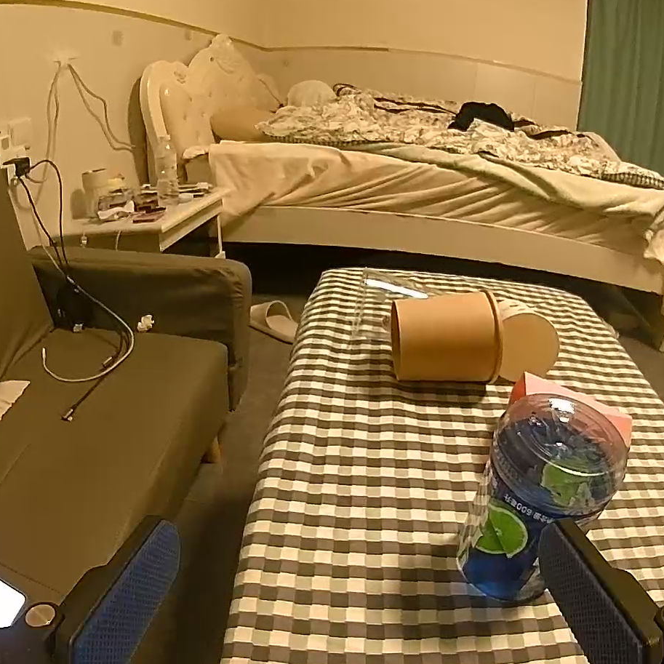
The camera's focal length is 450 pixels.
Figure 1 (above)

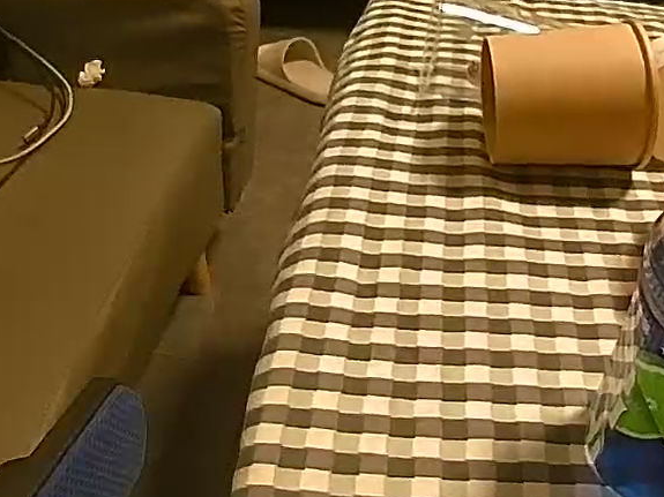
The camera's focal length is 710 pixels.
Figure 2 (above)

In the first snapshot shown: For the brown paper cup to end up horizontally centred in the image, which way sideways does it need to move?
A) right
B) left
B)
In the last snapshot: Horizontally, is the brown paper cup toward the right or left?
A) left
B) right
B)
